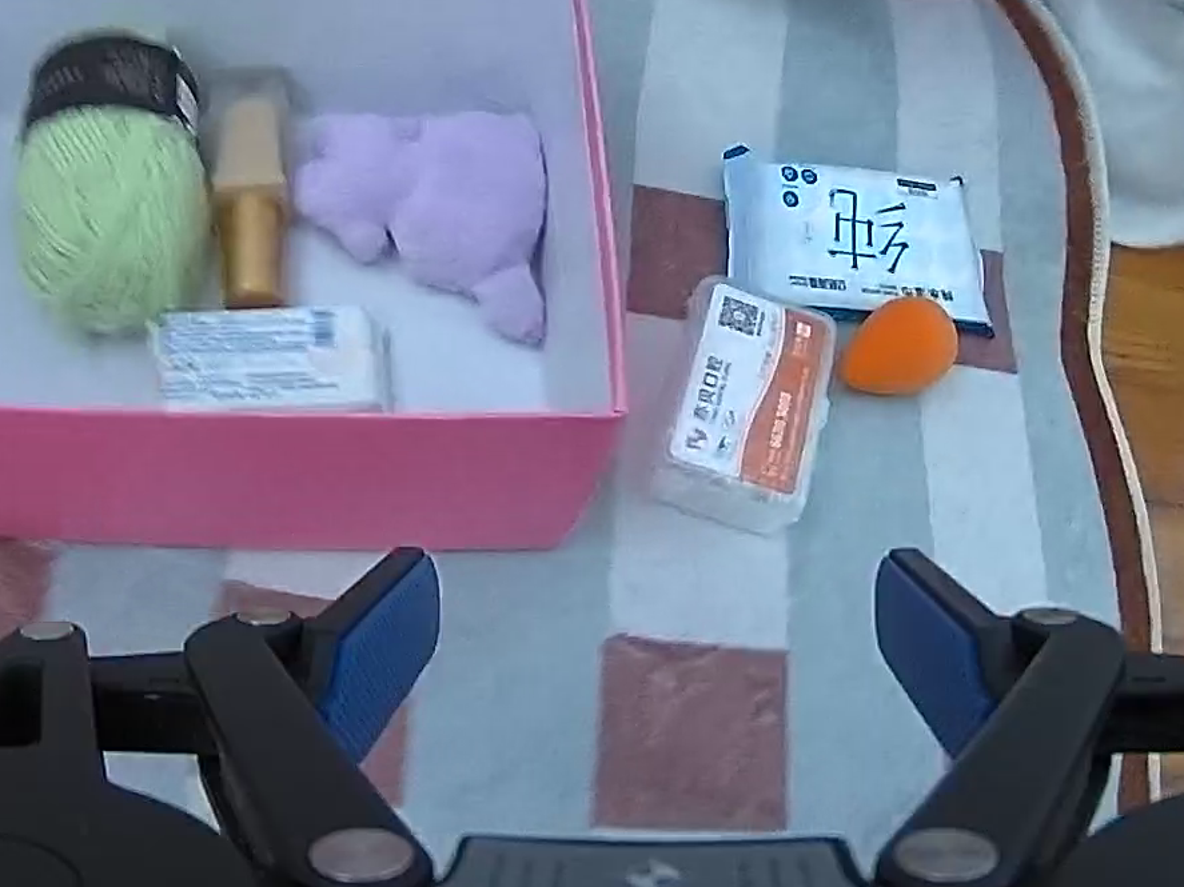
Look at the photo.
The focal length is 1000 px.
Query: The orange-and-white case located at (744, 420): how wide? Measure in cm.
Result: My estimate is 5.6 centimeters.
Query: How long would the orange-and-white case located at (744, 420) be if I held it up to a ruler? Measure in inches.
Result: Around 3.5 inches long.
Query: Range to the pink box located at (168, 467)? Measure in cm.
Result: It's roughly 26.1 centimeters from the lens.
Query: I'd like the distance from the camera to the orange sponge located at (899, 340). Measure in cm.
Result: Estimated at 40.3 centimeters.
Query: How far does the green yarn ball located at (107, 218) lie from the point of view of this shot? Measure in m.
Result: The depth is 0.309 meters.
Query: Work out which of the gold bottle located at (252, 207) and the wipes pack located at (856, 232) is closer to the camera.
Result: The gold bottle, it seems.
